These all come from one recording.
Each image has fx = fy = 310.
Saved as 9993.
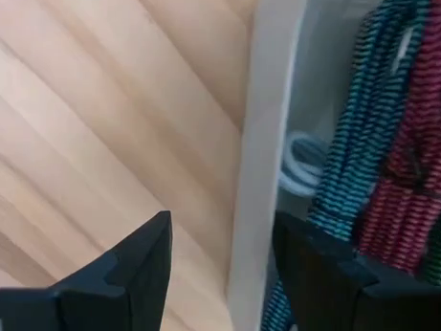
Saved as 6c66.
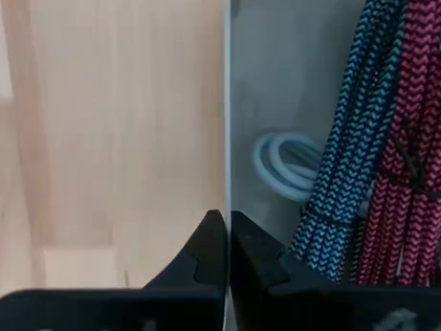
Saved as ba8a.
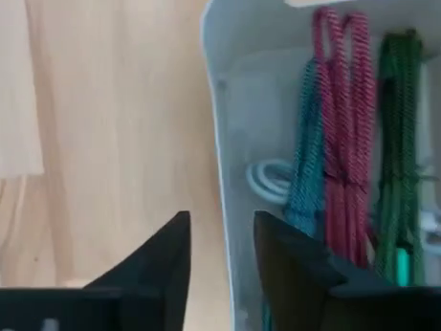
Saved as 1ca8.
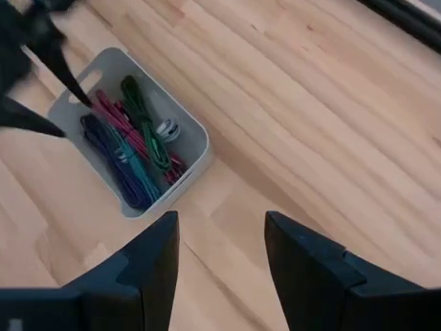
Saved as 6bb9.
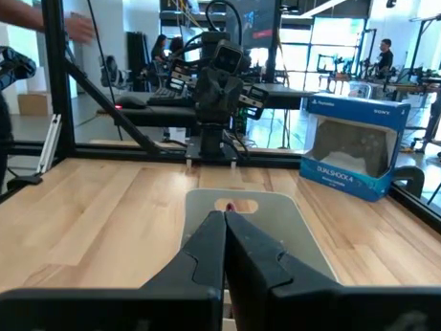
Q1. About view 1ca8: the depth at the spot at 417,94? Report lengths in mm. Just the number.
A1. 399

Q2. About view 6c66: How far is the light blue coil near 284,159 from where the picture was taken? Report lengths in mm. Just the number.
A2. 141

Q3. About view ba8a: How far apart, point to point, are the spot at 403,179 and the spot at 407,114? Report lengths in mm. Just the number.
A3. 36

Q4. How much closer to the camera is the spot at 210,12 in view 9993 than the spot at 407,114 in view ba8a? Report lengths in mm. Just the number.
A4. 32

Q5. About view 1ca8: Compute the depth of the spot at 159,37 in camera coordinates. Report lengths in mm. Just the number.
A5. 473

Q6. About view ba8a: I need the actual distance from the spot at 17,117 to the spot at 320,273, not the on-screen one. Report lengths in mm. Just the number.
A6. 226

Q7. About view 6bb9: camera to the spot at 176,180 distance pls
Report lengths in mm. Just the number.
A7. 662

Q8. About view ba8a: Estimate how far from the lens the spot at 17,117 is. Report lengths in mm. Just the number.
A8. 209

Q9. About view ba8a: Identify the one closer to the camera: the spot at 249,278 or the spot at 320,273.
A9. spot at 320,273

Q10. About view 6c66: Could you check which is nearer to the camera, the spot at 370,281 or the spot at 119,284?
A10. spot at 370,281

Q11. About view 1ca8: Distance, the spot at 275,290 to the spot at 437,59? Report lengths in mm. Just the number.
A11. 349

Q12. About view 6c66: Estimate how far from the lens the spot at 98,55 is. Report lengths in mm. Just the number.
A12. 143

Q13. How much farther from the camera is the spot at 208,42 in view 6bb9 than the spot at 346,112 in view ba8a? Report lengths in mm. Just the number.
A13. 453

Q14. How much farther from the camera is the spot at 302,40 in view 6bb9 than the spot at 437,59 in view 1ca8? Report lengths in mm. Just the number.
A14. 4209

